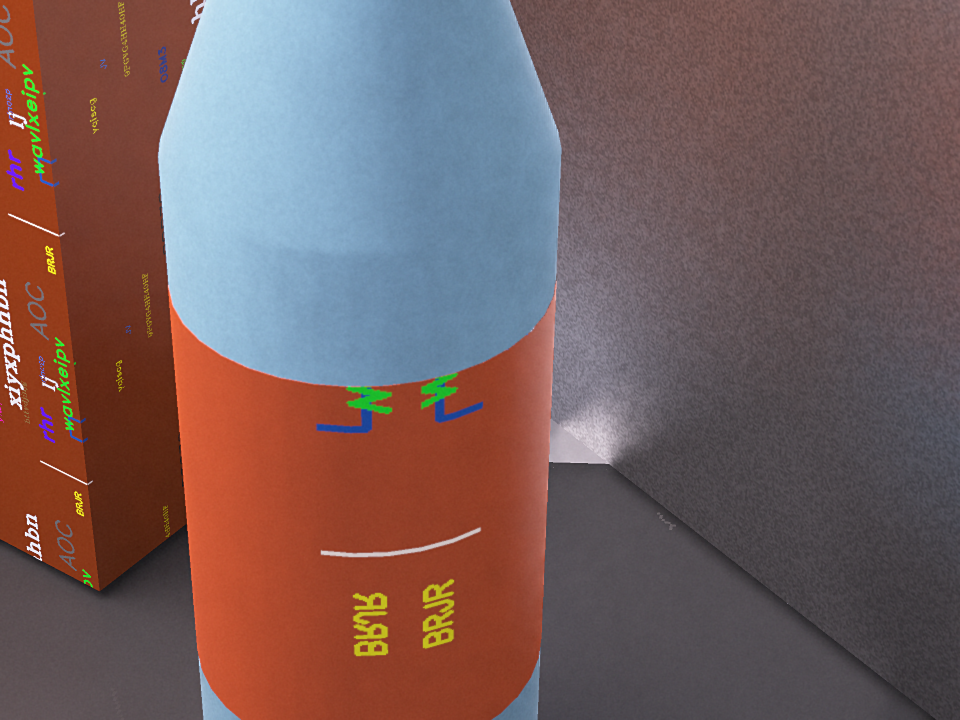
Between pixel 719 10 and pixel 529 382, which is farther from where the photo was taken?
pixel 719 10

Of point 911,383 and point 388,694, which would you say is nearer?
point 388,694

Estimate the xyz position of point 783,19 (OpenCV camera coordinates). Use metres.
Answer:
(0.054, -0.061, 0.388)

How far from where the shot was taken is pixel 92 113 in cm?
39.3

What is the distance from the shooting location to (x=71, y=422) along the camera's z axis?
423 millimetres

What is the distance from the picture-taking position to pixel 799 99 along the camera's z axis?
0.39 m

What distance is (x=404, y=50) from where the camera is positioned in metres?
0.29

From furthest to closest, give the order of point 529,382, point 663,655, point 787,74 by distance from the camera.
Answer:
1. point 663,655
2. point 787,74
3. point 529,382

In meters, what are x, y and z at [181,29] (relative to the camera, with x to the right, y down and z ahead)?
(-0.056, -0.061, 0.406)

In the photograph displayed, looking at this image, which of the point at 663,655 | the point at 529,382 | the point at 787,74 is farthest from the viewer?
the point at 663,655

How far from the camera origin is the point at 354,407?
1.039 feet

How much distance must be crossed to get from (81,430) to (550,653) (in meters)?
0.10

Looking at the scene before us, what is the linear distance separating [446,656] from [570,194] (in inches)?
5.55

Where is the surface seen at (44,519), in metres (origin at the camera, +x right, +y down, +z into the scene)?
(-0.089, 0.033, 0.446)

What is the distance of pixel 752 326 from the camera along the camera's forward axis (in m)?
0.43

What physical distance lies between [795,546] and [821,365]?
0.04 meters

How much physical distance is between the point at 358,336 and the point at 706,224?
0.440 ft

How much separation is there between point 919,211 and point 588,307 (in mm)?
108

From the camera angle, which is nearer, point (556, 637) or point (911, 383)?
point (911, 383)

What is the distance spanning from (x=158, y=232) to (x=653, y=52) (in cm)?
10.2

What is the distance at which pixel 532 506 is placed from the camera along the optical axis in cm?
35.0

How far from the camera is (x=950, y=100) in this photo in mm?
361

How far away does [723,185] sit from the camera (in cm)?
41.8
